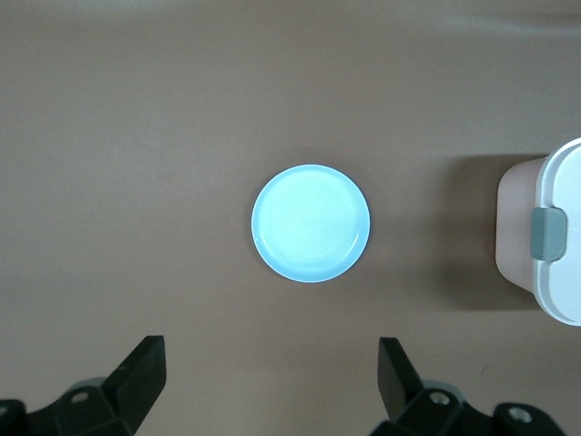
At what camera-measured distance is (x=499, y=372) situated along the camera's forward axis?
610mm

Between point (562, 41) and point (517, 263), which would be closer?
point (517, 263)

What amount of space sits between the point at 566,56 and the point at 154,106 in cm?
66.1

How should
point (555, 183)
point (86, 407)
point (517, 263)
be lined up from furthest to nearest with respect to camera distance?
1. point (517, 263)
2. point (555, 183)
3. point (86, 407)

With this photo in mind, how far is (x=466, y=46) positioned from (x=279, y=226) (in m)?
0.41

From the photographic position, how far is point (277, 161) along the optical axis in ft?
1.90

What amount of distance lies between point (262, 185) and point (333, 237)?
141 millimetres

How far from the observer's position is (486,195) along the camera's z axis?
587 mm

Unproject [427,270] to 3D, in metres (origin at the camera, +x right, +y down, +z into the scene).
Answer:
(0.227, 0.087, 0.595)

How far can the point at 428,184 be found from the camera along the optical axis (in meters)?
0.58

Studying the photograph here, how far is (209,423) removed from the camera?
61.2cm

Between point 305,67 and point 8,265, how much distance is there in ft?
1.89

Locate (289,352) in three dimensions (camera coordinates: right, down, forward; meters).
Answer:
(-0.002, 0.225, 0.603)

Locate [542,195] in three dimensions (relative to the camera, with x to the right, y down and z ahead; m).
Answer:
(0.310, -0.028, 0.439)

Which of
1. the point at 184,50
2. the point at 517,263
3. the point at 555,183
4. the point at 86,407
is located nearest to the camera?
the point at 86,407

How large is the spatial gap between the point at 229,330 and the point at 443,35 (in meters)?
0.59

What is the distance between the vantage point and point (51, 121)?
0.57 meters

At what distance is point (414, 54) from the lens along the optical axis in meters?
0.57

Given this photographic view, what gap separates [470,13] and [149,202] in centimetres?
59.1

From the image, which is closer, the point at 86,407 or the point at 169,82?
the point at 86,407

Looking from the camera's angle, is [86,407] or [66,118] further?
[66,118]

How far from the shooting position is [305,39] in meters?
0.57

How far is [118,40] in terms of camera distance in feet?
1.85
